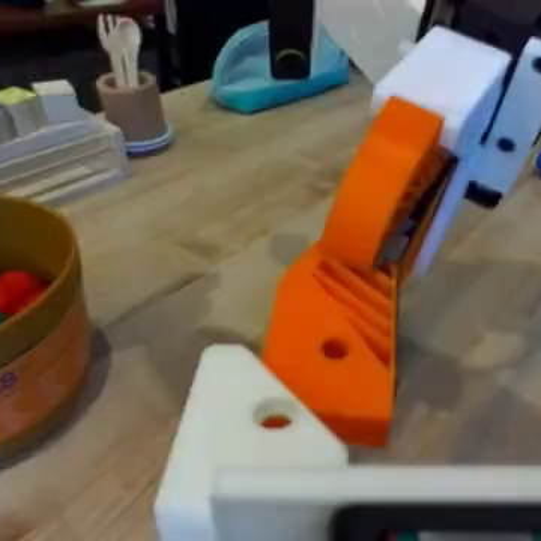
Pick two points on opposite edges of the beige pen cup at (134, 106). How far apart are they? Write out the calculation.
Physical span ~ 5.6 cm
Edges: (104, 112), (160, 101)
Span in pixels = sqrt((160 - 104)**2 + (112 - 101)**2) = 57 px
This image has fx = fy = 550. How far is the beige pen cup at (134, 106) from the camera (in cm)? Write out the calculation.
Depth = focal length * physical span / span in pixels = 550 * 5.6 / 57 = 54.0 cm
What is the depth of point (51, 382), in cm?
28.6
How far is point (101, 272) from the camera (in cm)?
42.7
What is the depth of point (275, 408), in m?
0.11
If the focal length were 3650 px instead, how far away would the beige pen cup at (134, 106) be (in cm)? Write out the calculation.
Depth = focal length * physical span / span in pixels = 3650 * 5.6 / 57 = 358.6 cm
